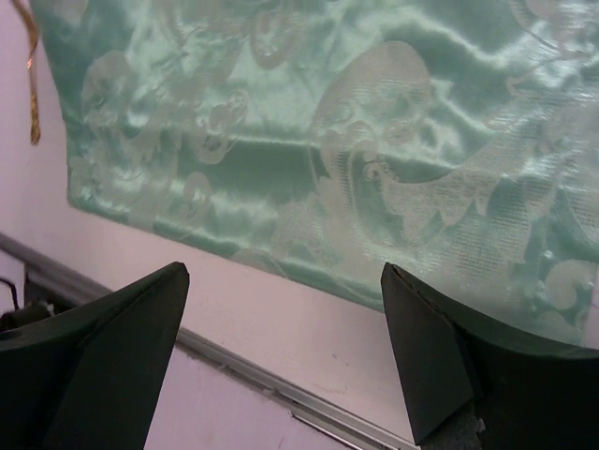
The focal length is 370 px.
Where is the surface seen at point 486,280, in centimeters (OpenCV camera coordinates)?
(12.4, 3.3, 24.2)

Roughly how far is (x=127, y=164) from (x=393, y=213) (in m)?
0.321

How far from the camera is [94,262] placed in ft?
1.611

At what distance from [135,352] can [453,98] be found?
0.237m

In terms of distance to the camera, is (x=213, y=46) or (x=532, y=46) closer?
(x=532, y=46)

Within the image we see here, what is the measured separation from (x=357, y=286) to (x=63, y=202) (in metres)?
0.453

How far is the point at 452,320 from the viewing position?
89 millimetres

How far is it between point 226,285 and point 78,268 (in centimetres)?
28.4

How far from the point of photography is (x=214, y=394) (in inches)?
15.30

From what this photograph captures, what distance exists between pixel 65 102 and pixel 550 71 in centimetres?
54.7

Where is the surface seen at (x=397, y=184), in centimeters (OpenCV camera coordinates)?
(7.1, -3.4, 26.7)

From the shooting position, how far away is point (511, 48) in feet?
0.730

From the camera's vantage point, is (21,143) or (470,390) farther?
(21,143)

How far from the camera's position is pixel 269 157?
1.061 feet

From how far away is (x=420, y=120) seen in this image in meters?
0.254

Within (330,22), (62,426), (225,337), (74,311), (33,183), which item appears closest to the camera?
(62,426)

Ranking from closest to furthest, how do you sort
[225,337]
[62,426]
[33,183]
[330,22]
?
[62,426], [330,22], [225,337], [33,183]

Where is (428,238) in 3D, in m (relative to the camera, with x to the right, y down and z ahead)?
(0.091, 0.006, 0.260)

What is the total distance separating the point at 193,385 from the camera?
40.5 cm

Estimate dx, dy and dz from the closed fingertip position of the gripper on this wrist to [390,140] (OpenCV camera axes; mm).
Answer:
(72, -82, 117)

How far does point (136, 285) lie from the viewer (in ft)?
0.375

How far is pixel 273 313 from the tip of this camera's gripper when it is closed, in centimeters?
20.0

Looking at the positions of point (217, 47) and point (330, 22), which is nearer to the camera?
point (330, 22)

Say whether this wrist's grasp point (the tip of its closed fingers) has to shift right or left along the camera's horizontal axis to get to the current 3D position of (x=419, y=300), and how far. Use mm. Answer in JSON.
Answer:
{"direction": "right", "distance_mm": 41}

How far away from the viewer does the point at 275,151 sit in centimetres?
31.9

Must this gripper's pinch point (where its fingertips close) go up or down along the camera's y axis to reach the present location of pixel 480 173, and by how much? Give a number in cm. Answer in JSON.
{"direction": "up", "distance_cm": 5.4}

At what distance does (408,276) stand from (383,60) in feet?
0.637
